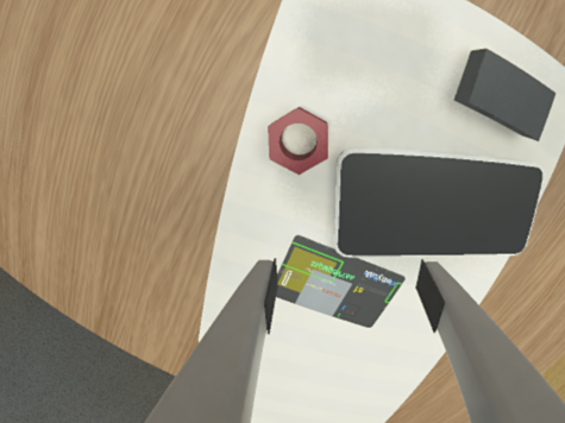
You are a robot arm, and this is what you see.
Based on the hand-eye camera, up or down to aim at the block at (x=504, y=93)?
up
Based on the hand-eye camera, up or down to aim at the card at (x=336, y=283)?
down
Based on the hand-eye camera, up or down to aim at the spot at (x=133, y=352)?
down
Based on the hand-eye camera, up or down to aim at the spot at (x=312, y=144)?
up
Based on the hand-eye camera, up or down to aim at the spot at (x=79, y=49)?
up
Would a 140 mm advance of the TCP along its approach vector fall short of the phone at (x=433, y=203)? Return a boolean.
false
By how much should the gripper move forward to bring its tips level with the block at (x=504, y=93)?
around 91 mm
